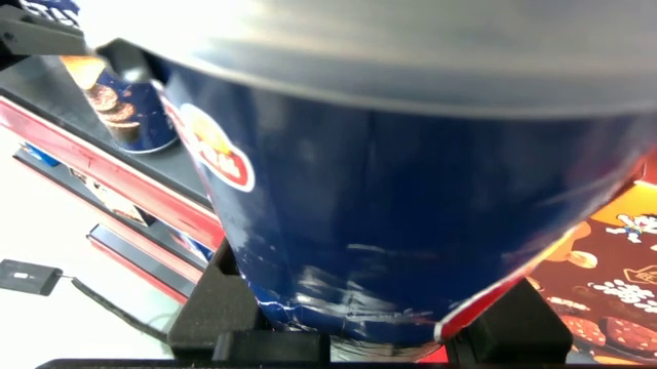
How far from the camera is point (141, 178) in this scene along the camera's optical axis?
31.3cm

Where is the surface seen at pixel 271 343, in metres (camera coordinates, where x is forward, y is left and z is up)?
(0.063, 0.010, -0.030)

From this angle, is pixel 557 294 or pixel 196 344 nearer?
pixel 196 344

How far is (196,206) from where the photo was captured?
0.294 meters

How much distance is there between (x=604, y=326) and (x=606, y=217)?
11.2 cm

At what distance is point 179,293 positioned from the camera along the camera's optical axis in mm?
1035

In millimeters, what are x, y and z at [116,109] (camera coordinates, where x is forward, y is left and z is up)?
(251, 156, 57)

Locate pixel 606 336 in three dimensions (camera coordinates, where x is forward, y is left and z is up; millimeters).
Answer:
(204, -174, -94)

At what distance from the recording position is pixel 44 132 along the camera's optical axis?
0.352 meters

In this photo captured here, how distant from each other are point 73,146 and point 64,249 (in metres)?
1.123

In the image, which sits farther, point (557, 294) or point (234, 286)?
point (557, 294)

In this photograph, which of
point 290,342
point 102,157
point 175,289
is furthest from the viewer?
point 175,289

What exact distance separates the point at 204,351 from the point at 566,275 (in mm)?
184

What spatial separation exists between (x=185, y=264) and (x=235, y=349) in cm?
68.7

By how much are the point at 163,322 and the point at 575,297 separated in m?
1.199

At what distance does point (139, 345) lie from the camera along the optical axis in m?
1.063

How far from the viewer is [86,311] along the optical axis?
1.116 metres

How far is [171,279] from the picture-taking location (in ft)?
3.435

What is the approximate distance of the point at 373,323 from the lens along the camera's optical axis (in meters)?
0.061

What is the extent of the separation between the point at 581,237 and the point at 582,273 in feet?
0.107

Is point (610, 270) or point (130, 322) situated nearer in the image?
point (610, 270)

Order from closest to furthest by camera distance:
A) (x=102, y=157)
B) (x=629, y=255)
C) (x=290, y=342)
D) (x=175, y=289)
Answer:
(x=290, y=342), (x=629, y=255), (x=102, y=157), (x=175, y=289)

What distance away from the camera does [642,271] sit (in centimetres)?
14.6
